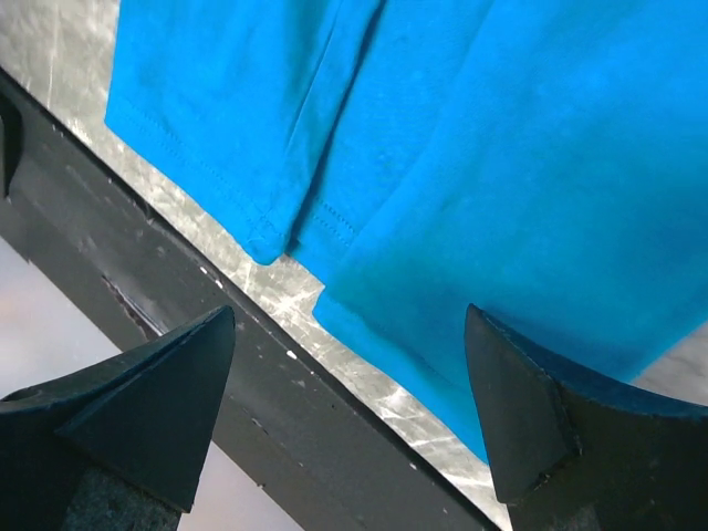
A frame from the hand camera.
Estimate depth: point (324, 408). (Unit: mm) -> approx. 221mm
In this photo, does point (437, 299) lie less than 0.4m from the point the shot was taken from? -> yes
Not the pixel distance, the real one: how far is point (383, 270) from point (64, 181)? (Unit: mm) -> approx. 211mm
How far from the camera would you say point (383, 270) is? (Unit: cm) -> approx. 16.5cm
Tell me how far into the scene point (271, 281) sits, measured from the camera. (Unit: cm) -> approx. 20.5cm
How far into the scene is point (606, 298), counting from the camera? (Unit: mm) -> approx. 131mm
